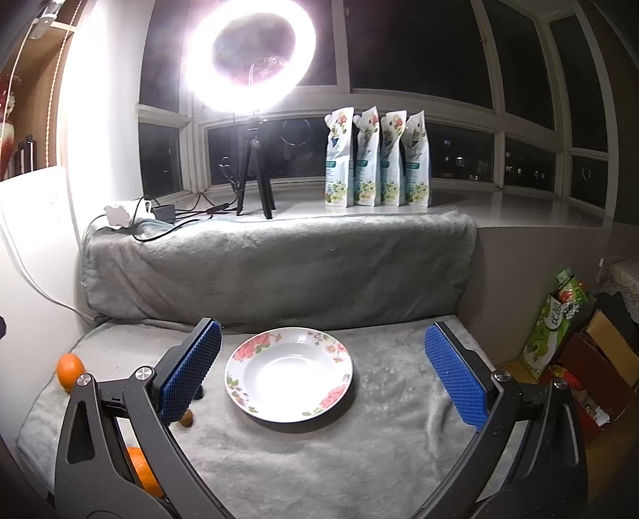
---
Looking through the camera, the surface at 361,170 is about 530 mm away.
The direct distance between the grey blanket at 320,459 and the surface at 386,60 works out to 1390 mm.
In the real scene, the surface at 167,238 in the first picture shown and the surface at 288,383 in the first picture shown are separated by 314 mm, point to point.
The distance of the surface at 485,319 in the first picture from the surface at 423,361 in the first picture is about 261 mm.
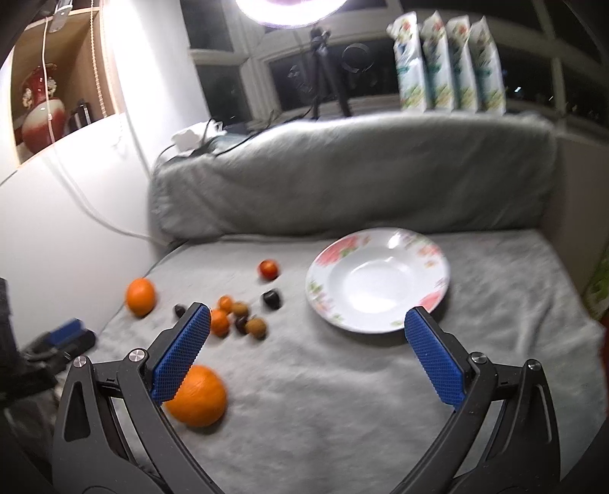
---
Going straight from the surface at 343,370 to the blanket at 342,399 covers 34 mm.
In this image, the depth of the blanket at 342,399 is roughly 183 mm.
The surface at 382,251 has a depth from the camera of 333 mm.
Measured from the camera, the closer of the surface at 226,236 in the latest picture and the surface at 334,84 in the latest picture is the surface at 334,84 in the latest picture.
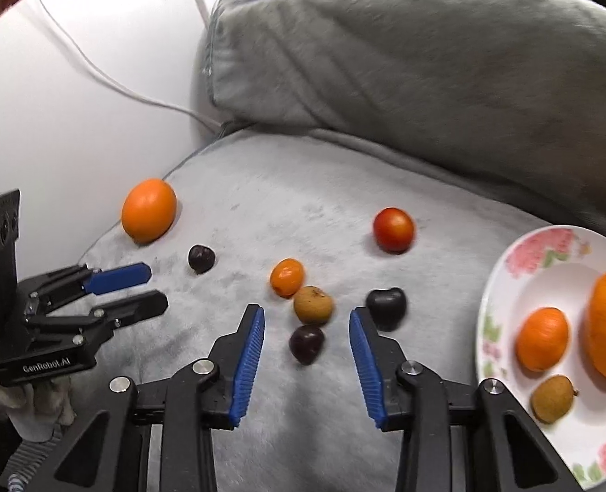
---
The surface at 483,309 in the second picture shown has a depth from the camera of 211 mm.
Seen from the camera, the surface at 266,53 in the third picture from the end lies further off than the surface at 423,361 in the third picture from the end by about 74 mm.
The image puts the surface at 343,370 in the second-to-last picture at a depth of 212 mm.
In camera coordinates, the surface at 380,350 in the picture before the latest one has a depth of 220 mm.
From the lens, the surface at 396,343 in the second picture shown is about 221 mm away.
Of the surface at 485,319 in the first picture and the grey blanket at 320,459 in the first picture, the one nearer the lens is the grey blanket at 320,459 in the first picture.
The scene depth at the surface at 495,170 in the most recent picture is 197 mm.
